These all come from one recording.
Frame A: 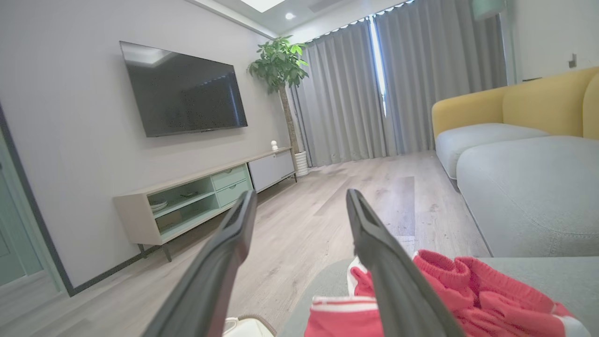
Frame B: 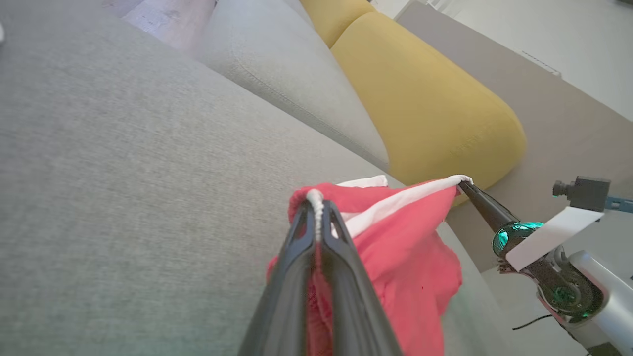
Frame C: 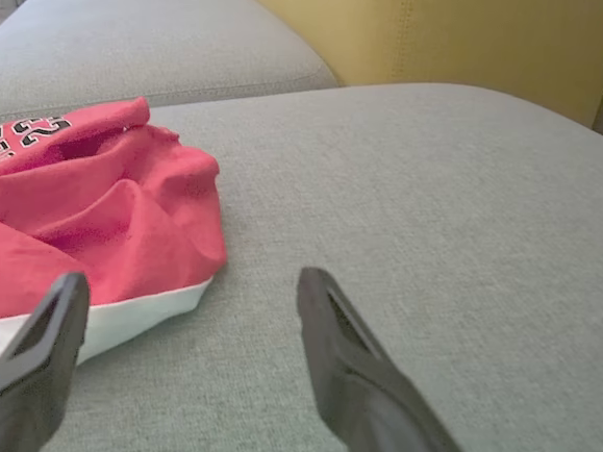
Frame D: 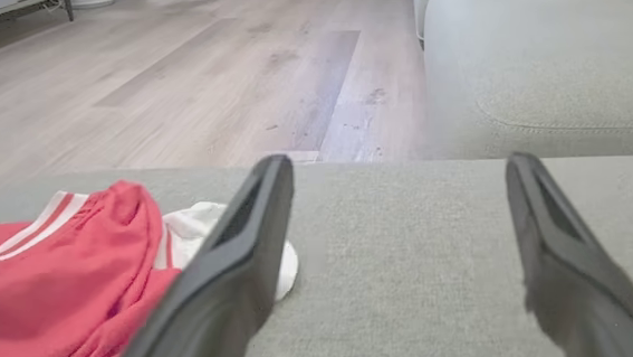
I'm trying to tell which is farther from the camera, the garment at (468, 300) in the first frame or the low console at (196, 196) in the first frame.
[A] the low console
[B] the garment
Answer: A
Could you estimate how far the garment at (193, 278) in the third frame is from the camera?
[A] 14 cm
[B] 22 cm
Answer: B
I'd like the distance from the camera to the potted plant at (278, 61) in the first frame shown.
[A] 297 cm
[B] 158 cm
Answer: A
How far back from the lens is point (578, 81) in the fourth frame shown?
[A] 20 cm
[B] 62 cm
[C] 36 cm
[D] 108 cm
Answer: B
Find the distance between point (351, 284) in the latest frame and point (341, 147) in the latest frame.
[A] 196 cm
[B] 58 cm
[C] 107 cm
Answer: C
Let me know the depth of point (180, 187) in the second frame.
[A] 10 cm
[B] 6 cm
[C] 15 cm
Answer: C
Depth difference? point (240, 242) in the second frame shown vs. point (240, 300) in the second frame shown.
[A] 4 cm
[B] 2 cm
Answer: B
